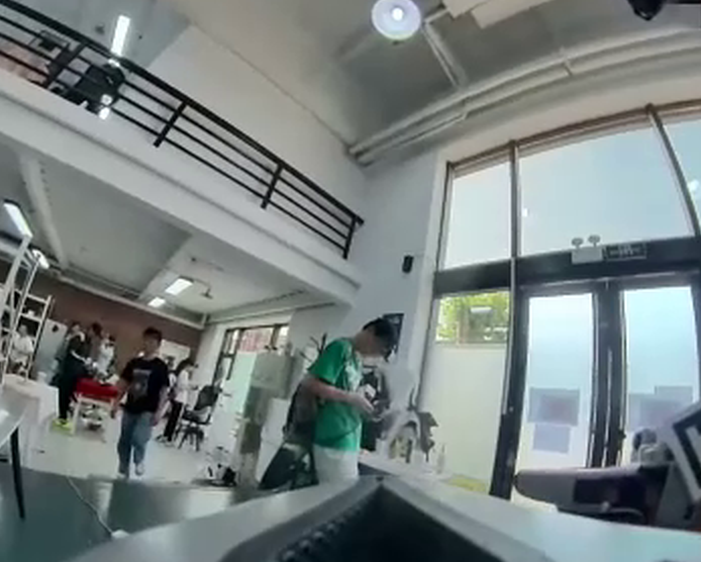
I want to know how far pixel (473, 352) is from the camera. Give it in meters.
about 2.83 m
Depth-wise, pixel (415, 465) or pixel (130, 162): which comes first?
pixel (415, 465)
Is pixel (257, 403) set back farther from the camera than pixel (386, 195)? True or false?
false
From the camera, how far is pixel (552, 463) in meters?
about 1.83 m
depth of pixel (405, 91)
Give it in meters.
about 4.64 m
What is the distance between pixel (552, 463) and pixel (405, 91), measured point to point in meters?
about 5.38 m
